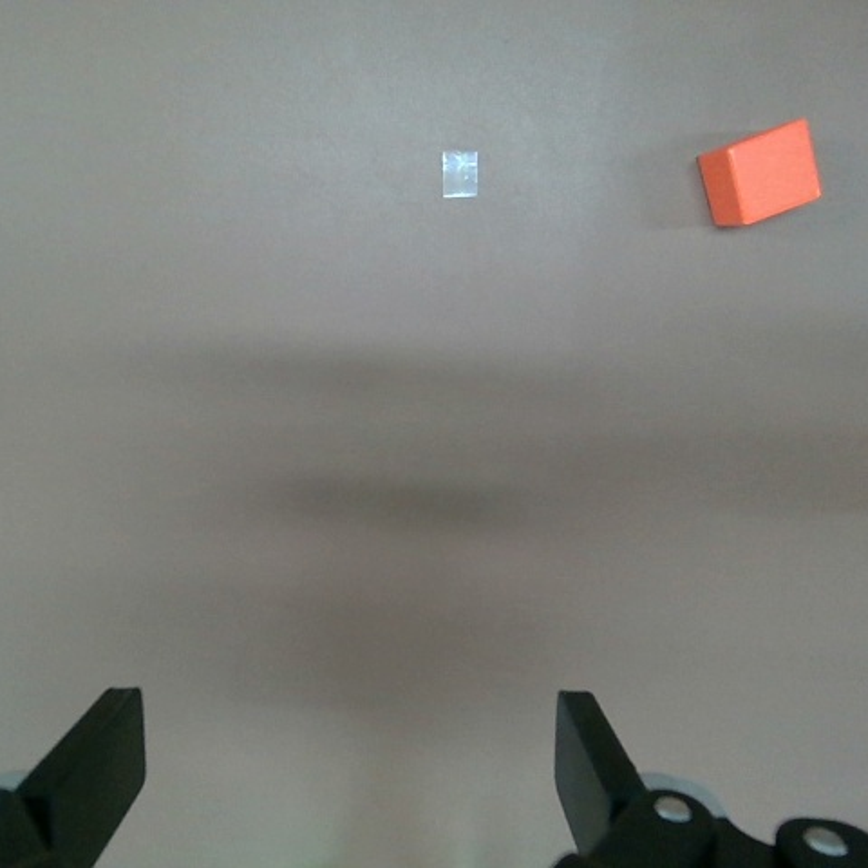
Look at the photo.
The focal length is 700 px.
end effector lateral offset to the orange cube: Right by 23.7 cm.
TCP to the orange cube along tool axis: 28.7 cm.
